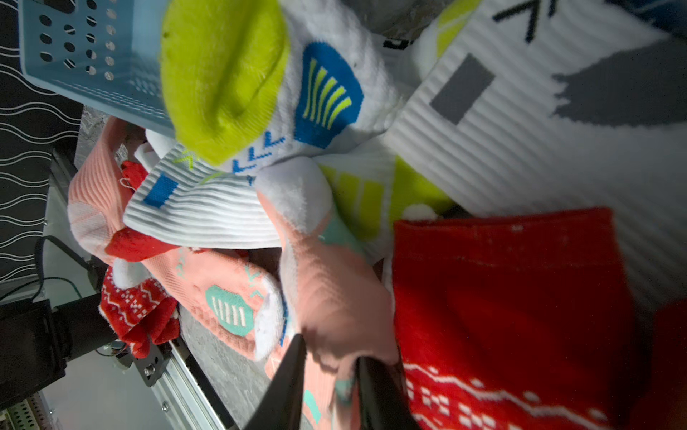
Is it more than 5 inches from the camera to pixel (252, 381)?
A. Yes
B. No
A. Yes
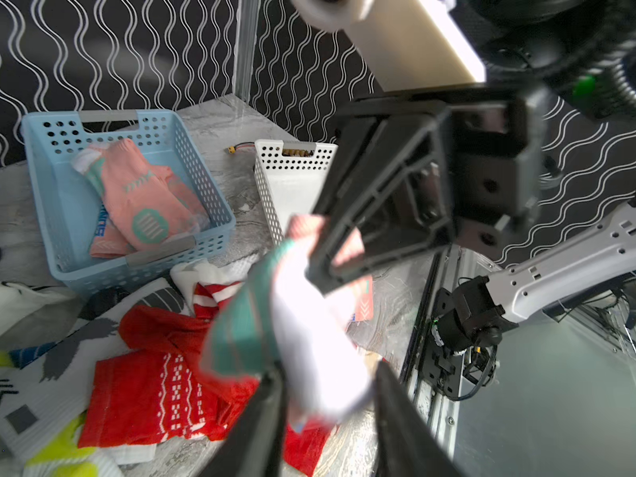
Is it more than 10 inches from the camera to pixel (287, 48)?
A. No
B. Yes
B. Yes
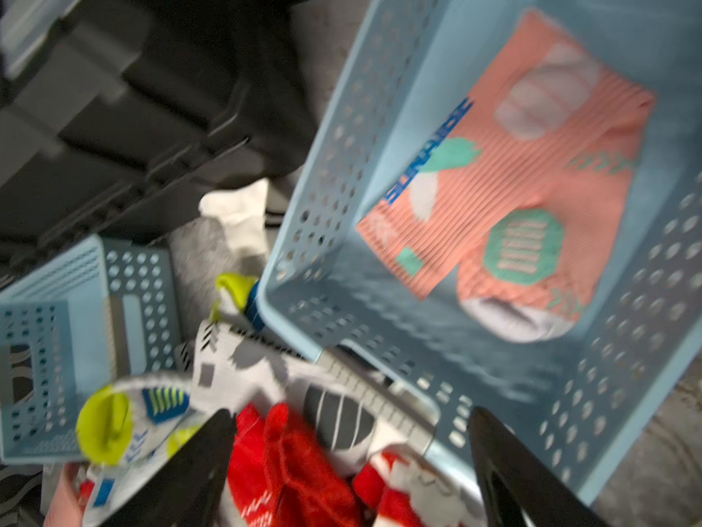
Is it more than 30 inches from the camera to pixel (213, 282)?
A. Yes
B. No
B. No
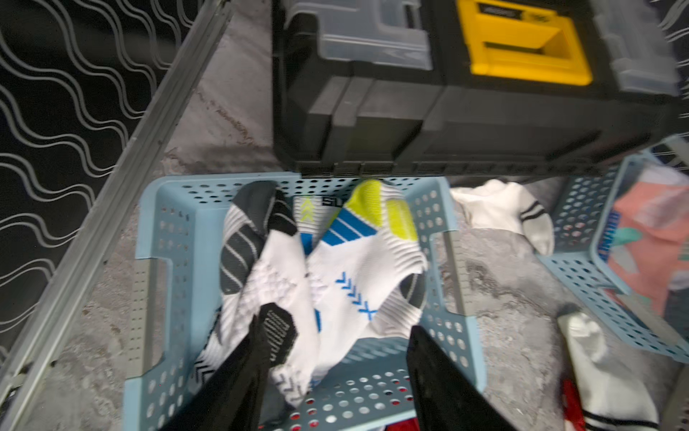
Is it more than 3 inches from the camera to pixel (322, 27)?
A. Yes
B. No
A. Yes
